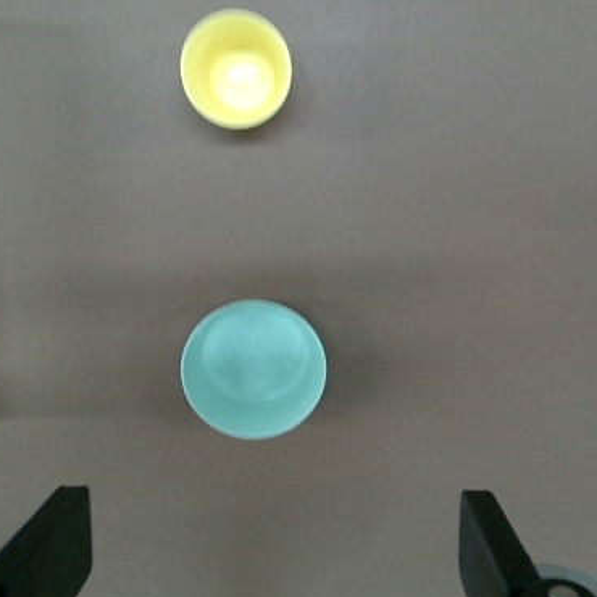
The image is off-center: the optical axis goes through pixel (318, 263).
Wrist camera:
Operator: Where does the yellow cup lie, in cm, relative to the point between the gripper's closed fingertips? Use camera axes x right, y down, z forward.
Robot: (-5.6, -22.5, 34.1)
